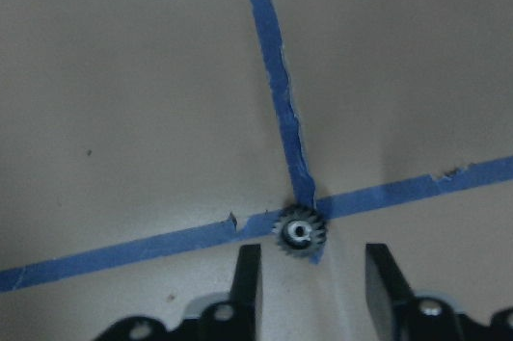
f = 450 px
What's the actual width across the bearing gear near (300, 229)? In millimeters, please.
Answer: 22 mm
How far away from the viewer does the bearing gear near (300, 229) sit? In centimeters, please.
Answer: 19.8 cm
